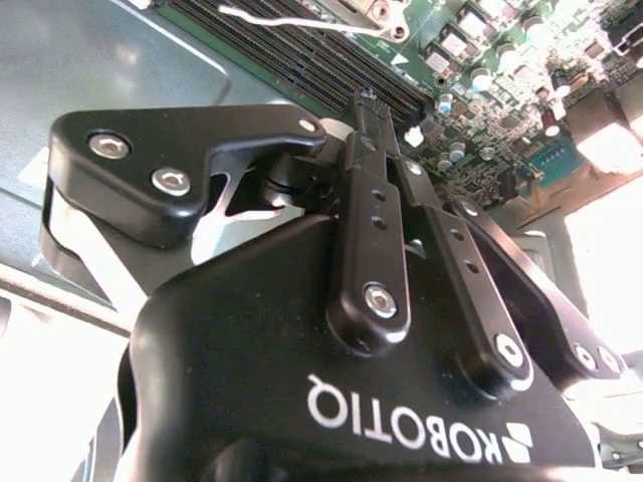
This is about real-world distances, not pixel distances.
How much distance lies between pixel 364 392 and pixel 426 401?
13mm

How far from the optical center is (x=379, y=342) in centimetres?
7.1

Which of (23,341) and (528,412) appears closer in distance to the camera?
(528,412)

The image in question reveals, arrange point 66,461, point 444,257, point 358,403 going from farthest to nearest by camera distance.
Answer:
point 66,461
point 444,257
point 358,403

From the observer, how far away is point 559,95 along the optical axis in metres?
0.183

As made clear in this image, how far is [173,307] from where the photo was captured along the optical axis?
2.52 inches

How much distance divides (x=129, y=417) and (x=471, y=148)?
20.7cm

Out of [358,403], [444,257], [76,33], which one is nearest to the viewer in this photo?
[358,403]

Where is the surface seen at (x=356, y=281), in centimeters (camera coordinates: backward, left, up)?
(-7.6, -0.7, -0.9)

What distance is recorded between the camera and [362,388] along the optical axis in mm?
67

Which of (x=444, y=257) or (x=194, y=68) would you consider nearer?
(x=444, y=257)

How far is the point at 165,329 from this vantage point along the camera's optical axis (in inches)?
2.43

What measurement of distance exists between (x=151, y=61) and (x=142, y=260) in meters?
0.154

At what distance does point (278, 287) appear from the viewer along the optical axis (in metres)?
0.076

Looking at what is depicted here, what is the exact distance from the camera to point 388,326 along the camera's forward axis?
0.071 metres

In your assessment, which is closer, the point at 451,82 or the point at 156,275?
the point at 156,275

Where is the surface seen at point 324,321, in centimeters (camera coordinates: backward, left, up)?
(-7.4, -0.1, -1.6)

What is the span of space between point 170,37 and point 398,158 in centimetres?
12.8

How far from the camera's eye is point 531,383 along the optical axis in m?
0.084

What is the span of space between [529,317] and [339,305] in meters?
0.066

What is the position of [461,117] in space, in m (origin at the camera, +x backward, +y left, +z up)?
(-0.204, -0.072, 0.060)

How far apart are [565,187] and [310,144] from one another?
0.157 metres

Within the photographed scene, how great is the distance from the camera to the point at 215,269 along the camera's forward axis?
73 millimetres
